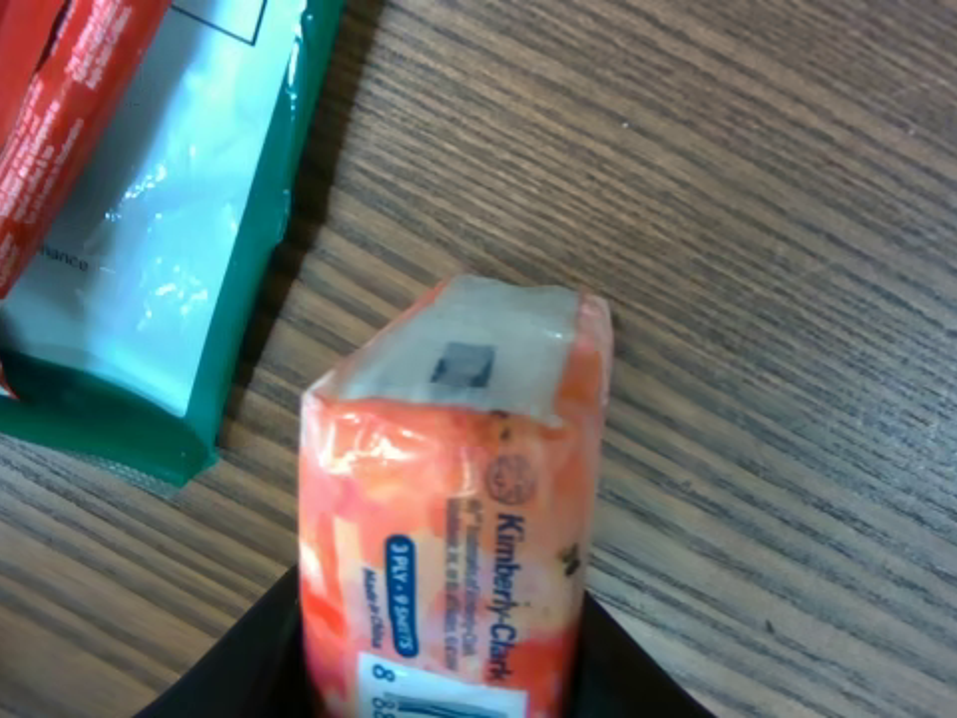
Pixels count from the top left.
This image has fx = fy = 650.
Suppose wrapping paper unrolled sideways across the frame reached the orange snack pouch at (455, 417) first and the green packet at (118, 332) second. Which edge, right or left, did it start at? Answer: right
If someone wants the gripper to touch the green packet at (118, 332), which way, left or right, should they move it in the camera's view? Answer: left
